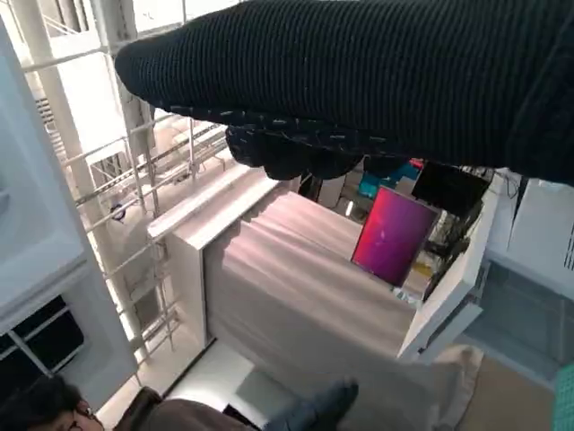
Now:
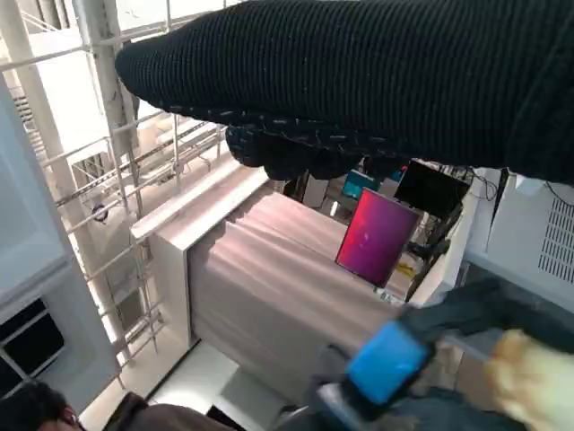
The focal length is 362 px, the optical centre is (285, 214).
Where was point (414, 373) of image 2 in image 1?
moved
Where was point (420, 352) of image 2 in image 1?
moved
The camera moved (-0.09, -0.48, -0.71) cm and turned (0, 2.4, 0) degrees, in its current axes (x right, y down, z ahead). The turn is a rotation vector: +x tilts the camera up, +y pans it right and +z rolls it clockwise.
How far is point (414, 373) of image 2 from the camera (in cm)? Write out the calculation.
Same point in image 1: it moved, so can't triangulate
Depth: about 24.5 cm
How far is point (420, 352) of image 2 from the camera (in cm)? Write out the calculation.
Same point in image 1: it moved, so can't triangulate
Depth: about 23.7 cm
